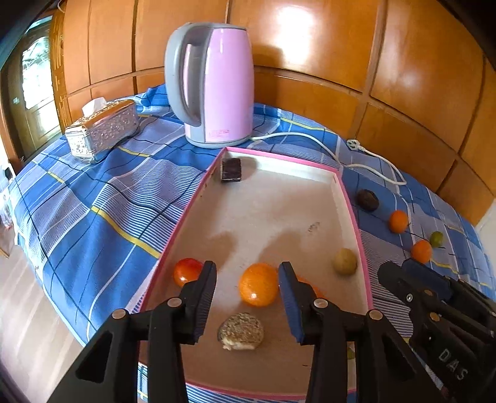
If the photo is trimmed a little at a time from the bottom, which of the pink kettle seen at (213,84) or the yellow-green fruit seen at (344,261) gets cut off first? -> the yellow-green fruit
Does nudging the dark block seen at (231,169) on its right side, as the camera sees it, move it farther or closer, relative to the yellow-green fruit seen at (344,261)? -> farther
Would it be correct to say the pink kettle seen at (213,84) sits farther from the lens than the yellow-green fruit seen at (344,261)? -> yes
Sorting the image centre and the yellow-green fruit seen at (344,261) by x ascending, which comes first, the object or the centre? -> the centre
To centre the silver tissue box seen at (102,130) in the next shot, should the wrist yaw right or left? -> left
